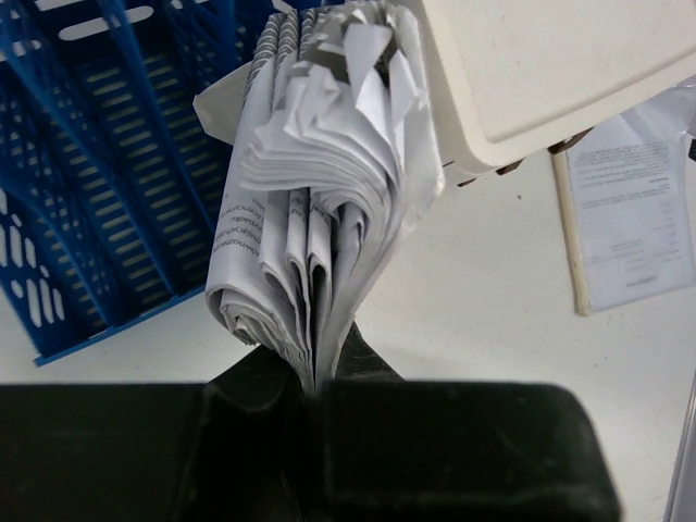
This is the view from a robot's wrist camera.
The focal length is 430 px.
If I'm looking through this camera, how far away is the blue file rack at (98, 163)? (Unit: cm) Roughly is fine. About 30 cm
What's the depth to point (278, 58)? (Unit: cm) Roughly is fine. About 12 cm
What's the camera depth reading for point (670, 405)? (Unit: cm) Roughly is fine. About 64 cm
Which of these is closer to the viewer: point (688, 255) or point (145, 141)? Point (145, 141)
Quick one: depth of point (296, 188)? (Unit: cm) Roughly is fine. About 10 cm
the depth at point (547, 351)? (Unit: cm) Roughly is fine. About 58 cm
